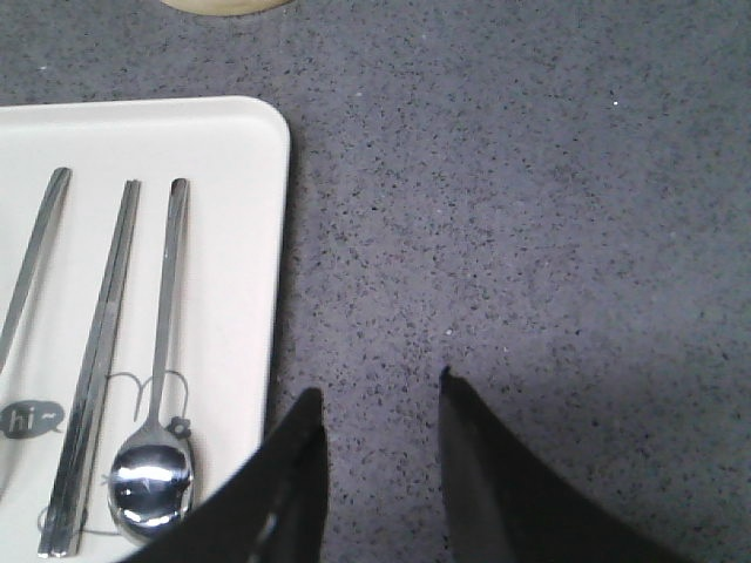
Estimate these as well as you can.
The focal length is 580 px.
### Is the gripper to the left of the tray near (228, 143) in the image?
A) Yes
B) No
B

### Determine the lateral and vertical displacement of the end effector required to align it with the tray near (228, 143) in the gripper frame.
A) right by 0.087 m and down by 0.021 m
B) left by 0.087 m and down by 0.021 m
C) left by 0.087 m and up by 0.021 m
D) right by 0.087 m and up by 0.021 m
C

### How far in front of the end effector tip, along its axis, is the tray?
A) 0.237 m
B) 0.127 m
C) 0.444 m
A

